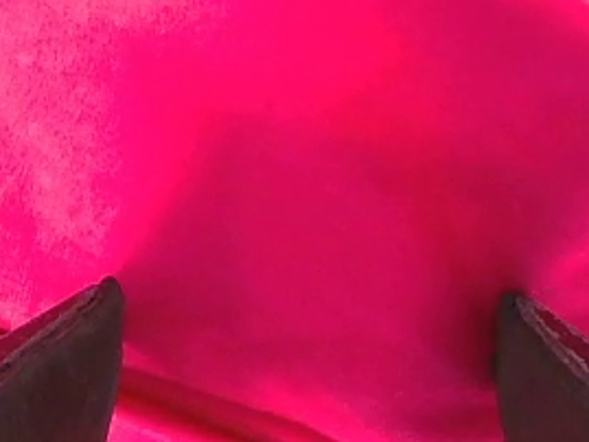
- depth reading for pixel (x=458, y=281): 14.4 cm.
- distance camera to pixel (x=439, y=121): 13.1 cm.
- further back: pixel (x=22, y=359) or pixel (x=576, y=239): Pixel (x=576, y=239).
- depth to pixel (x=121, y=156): 14.2 cm.
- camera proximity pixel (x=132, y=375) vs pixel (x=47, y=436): Pixel (x=47, y=436).
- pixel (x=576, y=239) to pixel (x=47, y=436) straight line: 8.4 cm.
